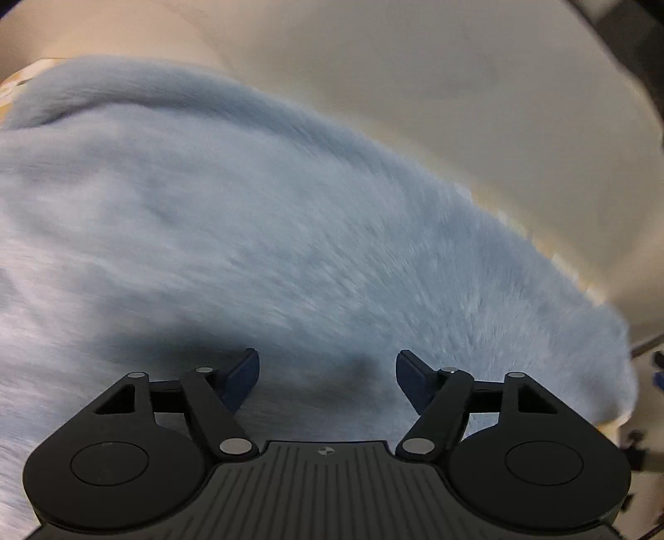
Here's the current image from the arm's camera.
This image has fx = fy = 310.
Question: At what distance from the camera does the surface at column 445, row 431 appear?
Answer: About 2.6 in.

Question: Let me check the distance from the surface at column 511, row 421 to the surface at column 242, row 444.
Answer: About 2.6 in.

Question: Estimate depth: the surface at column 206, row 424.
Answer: About 2.7 in.

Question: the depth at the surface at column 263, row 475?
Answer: About 2.0 in.

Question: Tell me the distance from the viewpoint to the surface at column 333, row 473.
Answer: About 2.0 in.

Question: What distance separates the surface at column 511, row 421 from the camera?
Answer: About 2.5 in.

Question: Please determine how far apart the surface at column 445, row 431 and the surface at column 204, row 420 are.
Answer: About 2.4 in.

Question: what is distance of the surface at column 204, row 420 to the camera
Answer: About 2.7 in.

